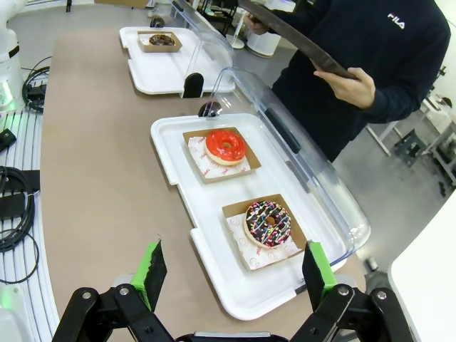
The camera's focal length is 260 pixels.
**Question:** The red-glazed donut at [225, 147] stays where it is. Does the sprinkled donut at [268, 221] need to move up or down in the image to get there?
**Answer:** up

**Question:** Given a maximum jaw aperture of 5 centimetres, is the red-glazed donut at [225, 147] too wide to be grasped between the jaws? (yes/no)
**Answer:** yes

